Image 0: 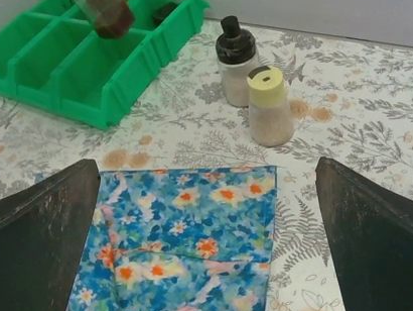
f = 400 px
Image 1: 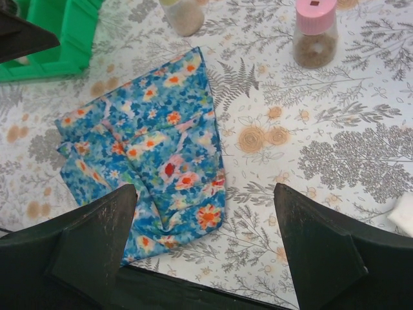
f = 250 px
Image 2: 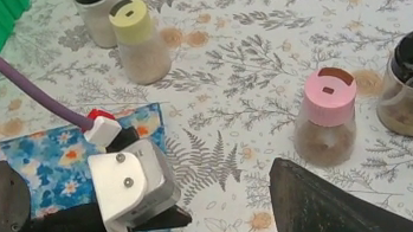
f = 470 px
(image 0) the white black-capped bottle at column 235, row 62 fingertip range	432 mm
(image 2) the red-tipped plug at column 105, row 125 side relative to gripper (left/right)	left
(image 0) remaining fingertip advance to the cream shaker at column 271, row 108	262 mm
